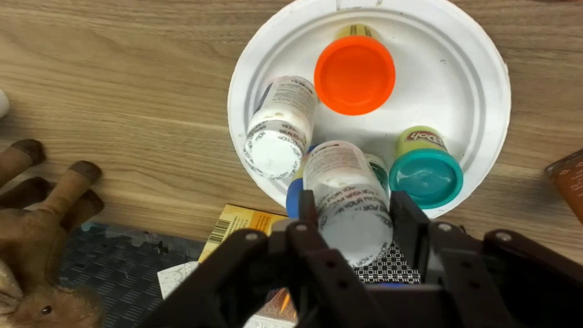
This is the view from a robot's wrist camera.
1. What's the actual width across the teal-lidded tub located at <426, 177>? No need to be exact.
47 millimeters
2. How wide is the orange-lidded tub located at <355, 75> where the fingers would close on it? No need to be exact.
51 millimeters
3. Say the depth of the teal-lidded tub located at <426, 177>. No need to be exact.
241 millimeters
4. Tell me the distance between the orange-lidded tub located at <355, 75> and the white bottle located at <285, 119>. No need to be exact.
52 millimeters
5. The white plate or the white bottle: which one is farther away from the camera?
the white plate
